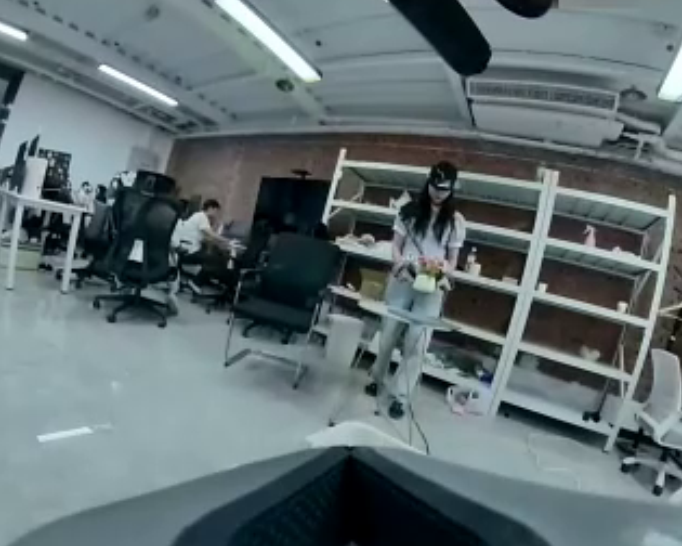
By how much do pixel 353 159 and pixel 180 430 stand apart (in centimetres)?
356.0

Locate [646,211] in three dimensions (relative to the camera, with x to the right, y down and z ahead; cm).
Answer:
(232.2, -49.6, 194.6)

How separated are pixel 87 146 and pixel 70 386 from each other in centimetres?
504.4

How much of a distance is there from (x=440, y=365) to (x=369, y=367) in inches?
25.14

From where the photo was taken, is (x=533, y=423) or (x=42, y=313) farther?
(x=533, y=423)

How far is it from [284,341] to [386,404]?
1.220 meters

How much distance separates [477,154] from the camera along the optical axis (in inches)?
128.59

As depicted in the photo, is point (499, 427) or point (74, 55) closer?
point (499, 427)

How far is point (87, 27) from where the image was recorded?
2.909m

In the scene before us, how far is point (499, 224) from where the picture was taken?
3.015 meters

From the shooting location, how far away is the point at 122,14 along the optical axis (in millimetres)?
2695

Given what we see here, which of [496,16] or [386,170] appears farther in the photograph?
[386,170]

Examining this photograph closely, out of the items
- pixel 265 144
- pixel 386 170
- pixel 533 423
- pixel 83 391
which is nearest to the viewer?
pixel 83 391

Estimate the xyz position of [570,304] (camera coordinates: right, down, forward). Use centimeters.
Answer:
(175.8, 22.9, 220.3)

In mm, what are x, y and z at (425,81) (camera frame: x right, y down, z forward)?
(860, -1983, 3069)

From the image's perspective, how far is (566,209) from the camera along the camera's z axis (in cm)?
258.4

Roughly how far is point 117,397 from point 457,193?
319.0 centimetres

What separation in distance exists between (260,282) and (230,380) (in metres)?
0.749

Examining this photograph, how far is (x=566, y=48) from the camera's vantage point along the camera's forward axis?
1.972 m

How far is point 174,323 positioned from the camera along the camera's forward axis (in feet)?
8.463

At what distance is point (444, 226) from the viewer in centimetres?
205.2

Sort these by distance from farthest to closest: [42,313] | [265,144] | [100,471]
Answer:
[265,144], [42,313], [100,471]

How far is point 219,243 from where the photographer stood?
385.3 centimetres
